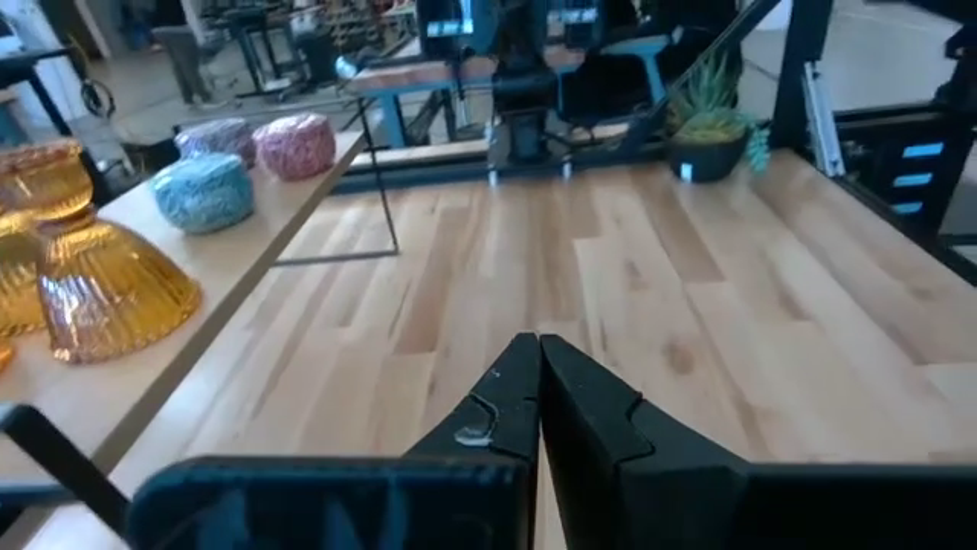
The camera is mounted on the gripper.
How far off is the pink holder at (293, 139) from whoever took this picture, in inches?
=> 15.5
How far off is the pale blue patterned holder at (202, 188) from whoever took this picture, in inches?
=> 12.7
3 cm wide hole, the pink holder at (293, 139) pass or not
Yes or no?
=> no
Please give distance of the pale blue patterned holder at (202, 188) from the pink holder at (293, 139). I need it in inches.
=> 3.7
